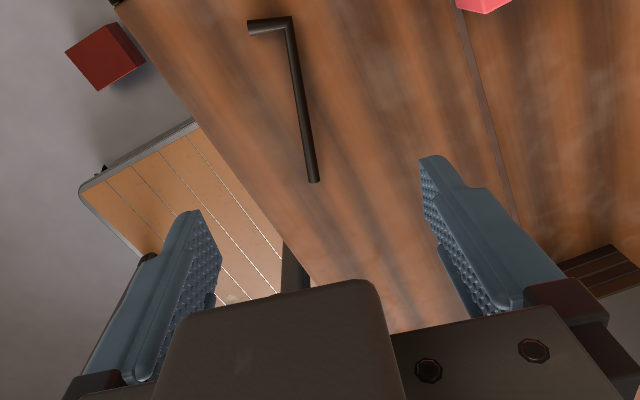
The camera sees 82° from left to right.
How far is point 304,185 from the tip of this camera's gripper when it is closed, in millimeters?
158

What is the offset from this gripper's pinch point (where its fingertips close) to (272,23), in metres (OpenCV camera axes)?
(-0.028, -0.119, 0.082)

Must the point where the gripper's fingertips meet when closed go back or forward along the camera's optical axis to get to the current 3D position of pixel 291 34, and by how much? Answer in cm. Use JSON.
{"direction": "forward", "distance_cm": 8.6}

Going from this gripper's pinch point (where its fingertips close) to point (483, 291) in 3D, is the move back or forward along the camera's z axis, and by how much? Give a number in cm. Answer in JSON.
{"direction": "back", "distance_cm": 5.6}

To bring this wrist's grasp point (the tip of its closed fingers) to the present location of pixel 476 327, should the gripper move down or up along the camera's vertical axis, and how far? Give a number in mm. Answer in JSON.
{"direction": "down", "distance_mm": 19}

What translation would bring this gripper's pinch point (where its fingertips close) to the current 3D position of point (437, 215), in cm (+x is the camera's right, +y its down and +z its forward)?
(4.5, 0.1, -2.4)

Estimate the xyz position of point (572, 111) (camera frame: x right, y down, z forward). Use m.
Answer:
(0.199, -0.070, 0.294)

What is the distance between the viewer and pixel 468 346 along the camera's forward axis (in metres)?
0.066

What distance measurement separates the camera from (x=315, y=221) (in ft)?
1.100

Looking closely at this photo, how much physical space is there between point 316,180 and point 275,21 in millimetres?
120

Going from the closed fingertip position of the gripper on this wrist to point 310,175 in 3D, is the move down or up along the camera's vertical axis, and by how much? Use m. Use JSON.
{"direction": "up", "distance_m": 0.025}

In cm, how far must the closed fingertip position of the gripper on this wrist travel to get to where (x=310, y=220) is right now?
17.7

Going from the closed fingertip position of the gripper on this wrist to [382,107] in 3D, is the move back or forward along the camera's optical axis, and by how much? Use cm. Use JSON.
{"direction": "forward", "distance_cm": 12.5}

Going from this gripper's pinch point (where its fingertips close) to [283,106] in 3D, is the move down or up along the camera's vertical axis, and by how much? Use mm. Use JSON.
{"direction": "up", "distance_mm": 75}

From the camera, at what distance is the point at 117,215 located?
1.067 meters

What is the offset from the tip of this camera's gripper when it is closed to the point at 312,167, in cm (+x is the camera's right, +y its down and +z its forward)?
(-0.4, -3.1, 13.7)

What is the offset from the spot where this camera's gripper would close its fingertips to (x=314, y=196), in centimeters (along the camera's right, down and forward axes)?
(-0.2, -0.8, 16.3)

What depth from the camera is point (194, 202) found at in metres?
1.059
